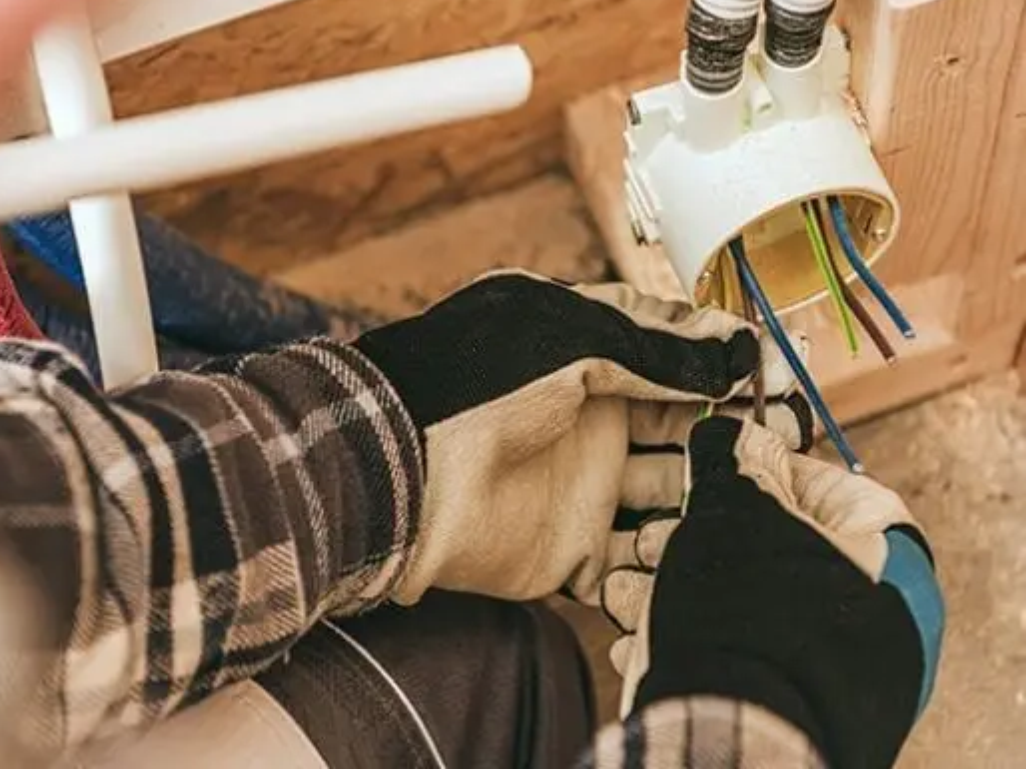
Camera-to-horizontal white pipe at (200,142) range? Answer in a sentence.
=> Relative to the camera, the horizontal white pipe at (200,142) sits at a depth of 1054 millimeters.
I'd like to know the distance between the work glove at (555,424) and the horizontal white pipe at (200,142). Answer in a sentence.
=> The vector from the work glove at (555,424) to the horizontal white pipe at (200,142) has a length of 210 millimeters.
Would the work glove at (555,424) make it through a 70 millimeters-wide passage?
=> no
